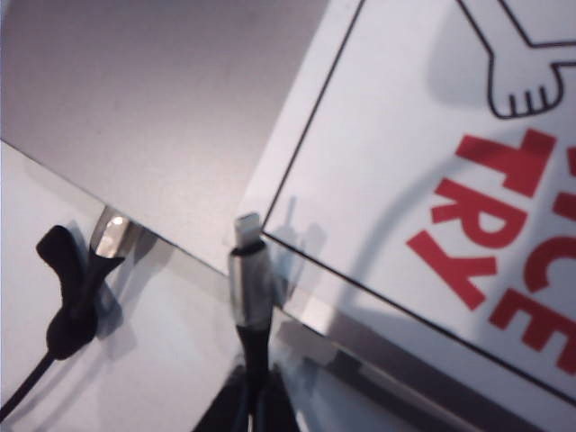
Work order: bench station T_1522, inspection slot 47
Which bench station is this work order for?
Bench station T_1522
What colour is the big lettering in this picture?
The big lettering is red.
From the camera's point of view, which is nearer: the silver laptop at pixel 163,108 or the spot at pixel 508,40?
the spot at pixel 508,40
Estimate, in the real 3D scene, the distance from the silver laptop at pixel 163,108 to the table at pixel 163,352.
0.078 meters
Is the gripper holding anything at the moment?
It seems to be holding a slim black piece with a silver, plug-like tip.
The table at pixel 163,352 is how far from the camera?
0.135 meters
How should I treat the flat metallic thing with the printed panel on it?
Keep it flat and avoid scratching it.
